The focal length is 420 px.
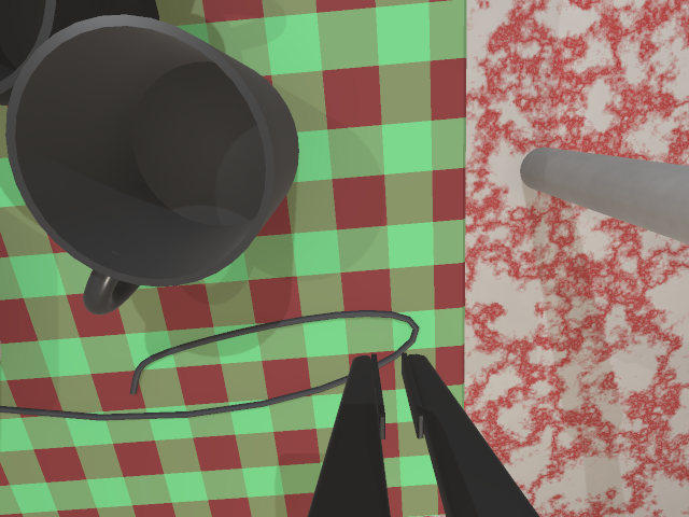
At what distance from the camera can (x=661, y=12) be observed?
81.3 centimetres

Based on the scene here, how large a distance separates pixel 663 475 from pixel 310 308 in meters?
1.42

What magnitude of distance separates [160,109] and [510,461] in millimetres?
1257

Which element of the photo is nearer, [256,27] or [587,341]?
[256,27]

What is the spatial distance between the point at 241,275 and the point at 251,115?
0.09 m

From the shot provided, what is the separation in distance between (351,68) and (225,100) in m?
0.06

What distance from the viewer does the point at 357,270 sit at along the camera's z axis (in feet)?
0.79

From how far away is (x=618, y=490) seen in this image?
1.19m

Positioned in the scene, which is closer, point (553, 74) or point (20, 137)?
point (20, 137)

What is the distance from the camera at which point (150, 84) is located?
0.668 ft

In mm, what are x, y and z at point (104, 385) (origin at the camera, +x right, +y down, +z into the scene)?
(-150, 79, 263)

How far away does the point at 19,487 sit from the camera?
28.8cm

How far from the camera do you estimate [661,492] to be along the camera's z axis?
1188 mm

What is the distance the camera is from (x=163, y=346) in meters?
0.26

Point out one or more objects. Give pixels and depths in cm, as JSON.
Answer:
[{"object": "mug", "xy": [146, 153], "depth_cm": 21.6}]

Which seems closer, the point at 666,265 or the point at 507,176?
the point at 507,176

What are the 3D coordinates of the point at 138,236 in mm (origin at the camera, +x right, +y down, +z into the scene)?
(-89, -10, 182)

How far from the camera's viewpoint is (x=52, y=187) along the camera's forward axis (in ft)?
0.50
